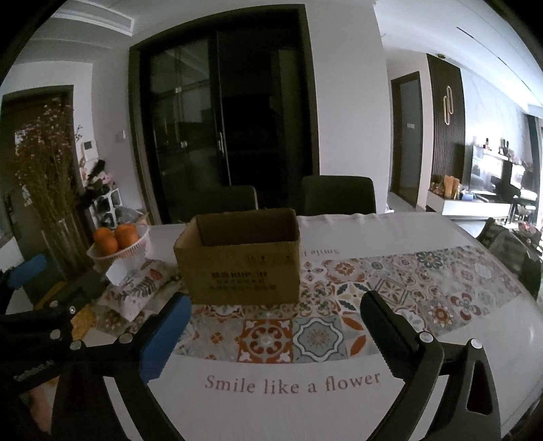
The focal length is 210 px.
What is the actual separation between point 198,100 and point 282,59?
2.535 feet

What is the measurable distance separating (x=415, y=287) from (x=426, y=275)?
67 mm

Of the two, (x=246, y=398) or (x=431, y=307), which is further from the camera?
(x=431, y=307)

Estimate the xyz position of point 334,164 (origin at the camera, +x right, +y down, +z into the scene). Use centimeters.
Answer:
(45.1, -52.4, 148.0)

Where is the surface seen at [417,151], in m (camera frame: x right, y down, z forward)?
(2.134, -1.231, 2.409)

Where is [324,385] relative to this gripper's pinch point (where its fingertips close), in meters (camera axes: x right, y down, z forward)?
(0.074, 0.191, 0.117)

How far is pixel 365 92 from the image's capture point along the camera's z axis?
1195 millimetres

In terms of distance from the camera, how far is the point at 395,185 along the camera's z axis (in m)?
3.319

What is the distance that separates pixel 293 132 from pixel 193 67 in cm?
104.4

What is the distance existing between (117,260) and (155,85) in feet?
5.817

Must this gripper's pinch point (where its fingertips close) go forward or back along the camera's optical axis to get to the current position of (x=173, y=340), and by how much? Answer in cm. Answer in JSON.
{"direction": "back", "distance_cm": 4.5}

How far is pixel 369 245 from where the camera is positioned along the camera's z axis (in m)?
0.579

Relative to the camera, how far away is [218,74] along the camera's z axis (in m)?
1.264

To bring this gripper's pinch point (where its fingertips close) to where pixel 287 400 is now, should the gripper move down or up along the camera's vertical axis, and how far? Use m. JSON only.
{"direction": "down", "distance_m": 0.204}

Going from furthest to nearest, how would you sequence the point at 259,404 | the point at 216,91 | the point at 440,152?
the point at 440,152 → the point at 216,91 → the point at 259,404

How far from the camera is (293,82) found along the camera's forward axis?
1371 mm

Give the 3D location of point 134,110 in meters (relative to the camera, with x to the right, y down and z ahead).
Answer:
(-1.222, -1.068, 1.275)

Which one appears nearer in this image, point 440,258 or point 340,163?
point 440,258

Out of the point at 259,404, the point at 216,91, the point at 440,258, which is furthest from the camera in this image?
the point at 216,91

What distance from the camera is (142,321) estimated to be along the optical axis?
0.369m

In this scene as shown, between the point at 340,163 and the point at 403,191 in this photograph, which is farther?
the point at 403,191

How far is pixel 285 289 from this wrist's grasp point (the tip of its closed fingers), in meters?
0.272

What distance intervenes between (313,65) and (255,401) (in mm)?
1730

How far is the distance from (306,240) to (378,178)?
49.04 inches

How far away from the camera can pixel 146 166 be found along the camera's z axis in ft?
5.134

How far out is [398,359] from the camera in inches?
2.52

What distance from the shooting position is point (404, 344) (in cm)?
6.3
